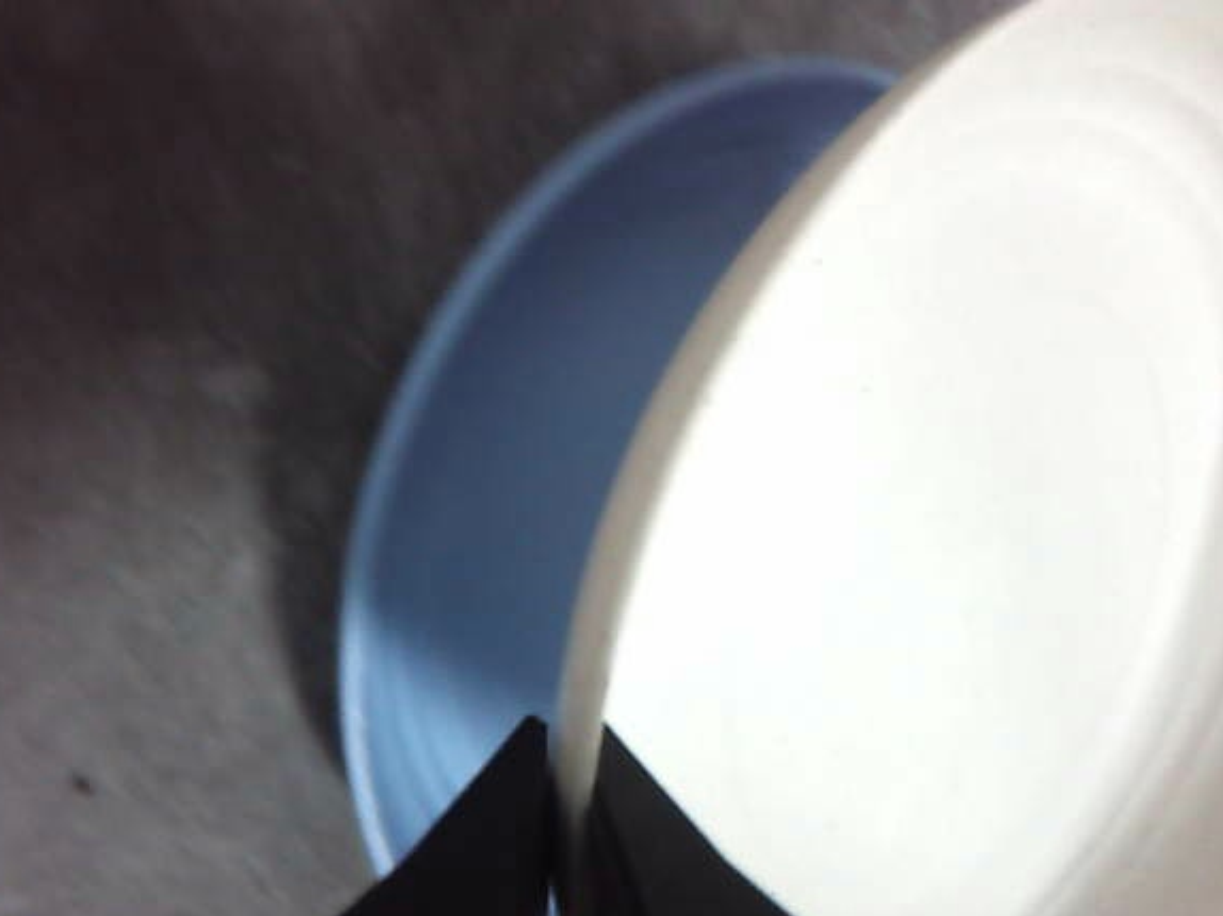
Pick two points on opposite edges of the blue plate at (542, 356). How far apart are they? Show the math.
Actual span ≈ 15.8 cm
Edges: (351, 782), (731, 67)
Span in pixels = √((731 − 351)² + (782 − 67)²) = 810 px
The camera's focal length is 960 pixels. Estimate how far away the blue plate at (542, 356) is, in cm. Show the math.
Distance = focal length × actual span ÷ span in pixels = 960 × 15.8 ÷ 810 = 18.7 cm
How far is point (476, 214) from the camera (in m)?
0.18
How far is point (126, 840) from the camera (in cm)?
16.7
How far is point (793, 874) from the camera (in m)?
0.16
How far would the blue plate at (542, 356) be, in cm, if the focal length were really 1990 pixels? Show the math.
Distance = focal length × actual span ÷ span in pixels = 1990 × 15.8 ÷ 810 = 38.8 cm
